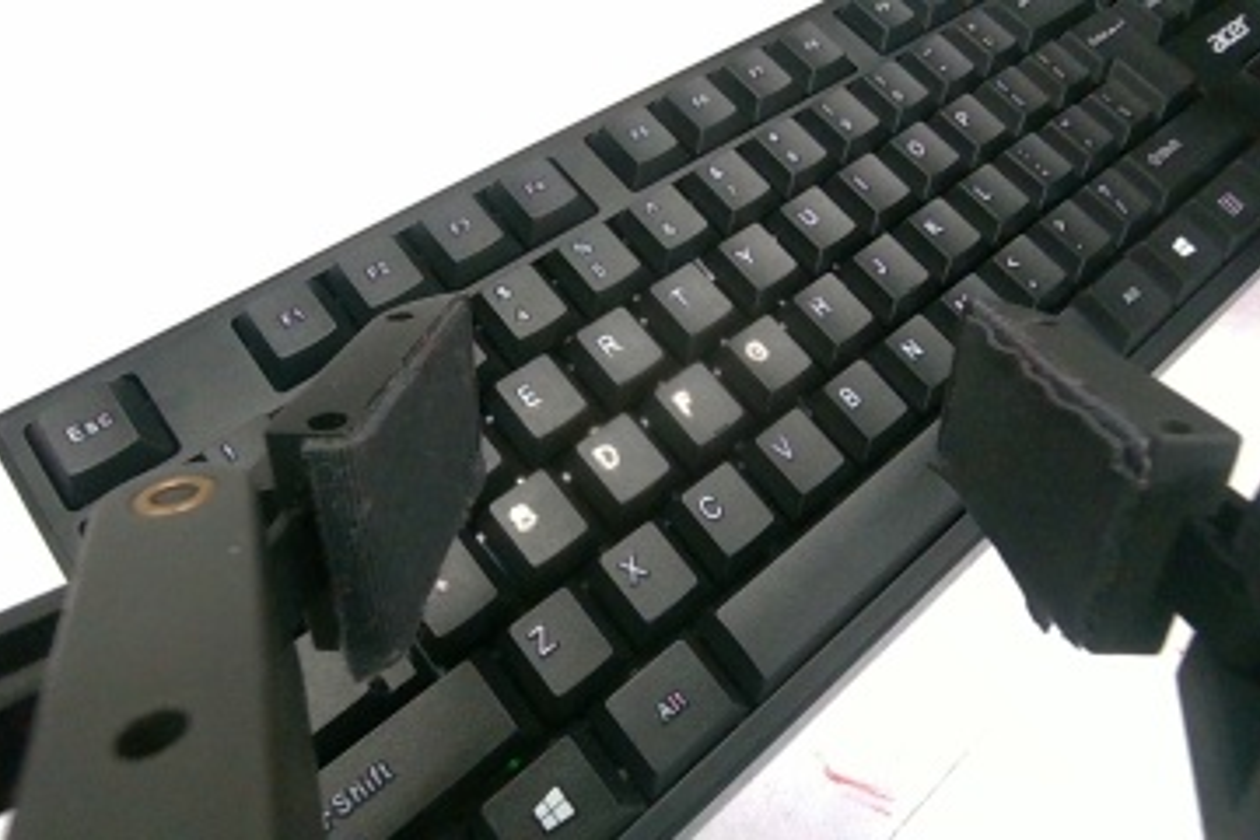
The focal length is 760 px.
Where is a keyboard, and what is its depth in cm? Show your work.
Position in the image: (719, 257)
Opposite edges: (620, 105), (882, 628)
Span in the image = √((882 − 620)² + (628 − 105)²) = 585 px
Real span ≈ 12.8 cm
Depth = focal length × real span / span in the image = 760 × 12.8 / 585 = 16.6 cm
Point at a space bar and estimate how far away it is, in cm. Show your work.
Position in the image: (834, 568)
Opposite edges: (815, 529), (870, 592)
Span in the image = √((870 − 815)² + (592 − 529)²) = 84 px
Real span ≈ 1.5 cm
Depth = focal length × real span / span in the image = 760 × 1.5 / 84 = 13.6 cm
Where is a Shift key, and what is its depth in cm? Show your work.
Position in the image: (442, 740)
Opposite edges: (383, 725), (436, 799)
Span in the image = √((436 − 383)² + (799 − 725)²) = 91 px
Real span ≈ 1.4 cm
Depth = focal length × real span / span in the image = 760 × 1.4 / 91 = 11.7 cm
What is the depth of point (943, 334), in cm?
16.2
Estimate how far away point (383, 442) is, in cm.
7.8
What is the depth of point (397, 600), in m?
0.081
